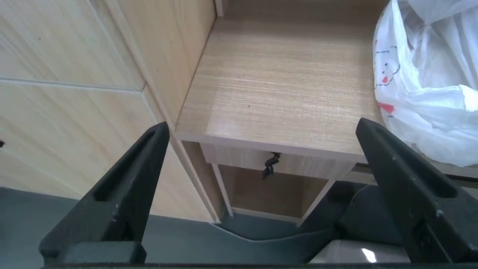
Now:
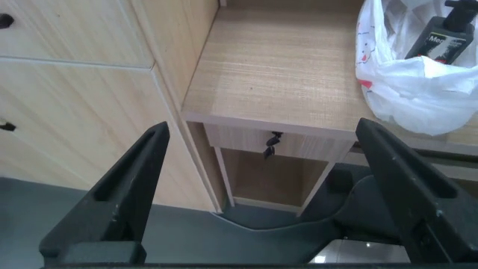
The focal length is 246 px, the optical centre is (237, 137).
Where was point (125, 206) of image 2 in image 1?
on the gripper
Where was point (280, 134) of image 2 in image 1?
[279, 155]
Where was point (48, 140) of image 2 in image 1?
[39, 155]
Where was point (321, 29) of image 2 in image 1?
[322, 41]
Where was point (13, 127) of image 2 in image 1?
[2, 143]
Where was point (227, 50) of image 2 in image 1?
[224, 64]
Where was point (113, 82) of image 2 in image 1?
[102, 103]
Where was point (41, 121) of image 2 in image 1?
[30, 138]
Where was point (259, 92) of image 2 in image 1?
[257, 110]
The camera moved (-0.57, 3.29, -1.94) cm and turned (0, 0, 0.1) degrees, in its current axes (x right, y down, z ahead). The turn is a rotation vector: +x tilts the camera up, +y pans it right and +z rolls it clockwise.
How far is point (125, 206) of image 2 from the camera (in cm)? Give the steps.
In image 1: it moves with the camera, so can't triangulate
Estimated depth ≈ 8.1 cm
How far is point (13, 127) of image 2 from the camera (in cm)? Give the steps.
In image 1: (2, 143)
Lens distortion: small
Without the rotation = (2, 143) rotated by (0, 0, -0.1) degrees = (2, 143)
Shift in y = 143 − 127 = 16 px
Pixels from centre = 143 − 137 = 6 px
Depth = (focal length × move down − pixels from centre × move ahead) ÷ shift = (246 × 3.29 − 6 × (-1.94)) ÷ 16 = (809.34 − (-11.64)) ÷ 16 = 820.98 ÷ 16 = 51.3 cm
